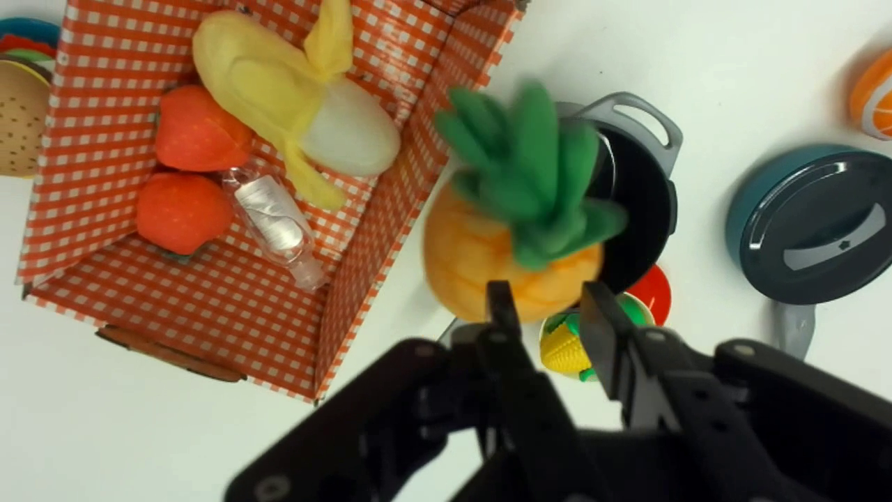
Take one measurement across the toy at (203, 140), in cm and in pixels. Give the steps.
Real span: about 4.6 cm
Edges: (200, 170), (209, 94)
Apparent span = sqrt((209 - 200)^2 + (170 - 94)^2) = 77 px
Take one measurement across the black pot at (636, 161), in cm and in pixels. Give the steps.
Real span: about 9.7 cm
Edges: (613, 94), (653, 263)
Apparent span = sqrt((653 - 613)^2 + (263 - 94)^2) = 174 px
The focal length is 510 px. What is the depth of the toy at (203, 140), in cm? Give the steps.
Depth = focal length * real span / apparent span = 510 * 4.6 / 77 = 30.5 cm
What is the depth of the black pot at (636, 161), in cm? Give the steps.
Depth = focal length * real span / apparent span = 510 * 9.7 / 174 = 28.4 cm
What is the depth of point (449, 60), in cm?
28.8
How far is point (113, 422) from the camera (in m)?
0.45
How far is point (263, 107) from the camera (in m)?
0.26
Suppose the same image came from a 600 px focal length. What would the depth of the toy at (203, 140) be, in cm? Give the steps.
Depth = focal length * real span / apparent span = 600 * 4.6 / 77 = 35.8 cm
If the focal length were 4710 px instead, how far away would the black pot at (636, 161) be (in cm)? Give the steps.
Depth = focal length * real span / apparent span = 4710 * 9.7 / 174 = 262.6 cm
